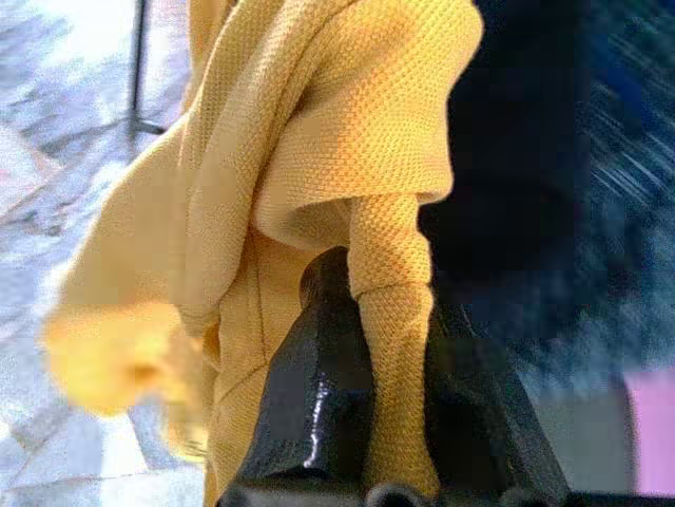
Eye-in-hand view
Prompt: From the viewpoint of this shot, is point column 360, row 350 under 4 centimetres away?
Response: No

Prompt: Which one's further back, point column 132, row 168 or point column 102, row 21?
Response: Point column 102, row 21

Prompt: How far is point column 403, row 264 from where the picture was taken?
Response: About 6.3 centimetres

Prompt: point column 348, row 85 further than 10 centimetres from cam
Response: No

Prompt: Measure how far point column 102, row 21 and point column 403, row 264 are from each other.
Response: About 119.0 centimetres

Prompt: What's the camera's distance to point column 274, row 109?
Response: About 7.3 centimetres

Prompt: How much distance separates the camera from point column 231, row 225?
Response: About 9.0 centimetres

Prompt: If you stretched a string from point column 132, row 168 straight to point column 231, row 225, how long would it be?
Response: About 6.5 centimetres

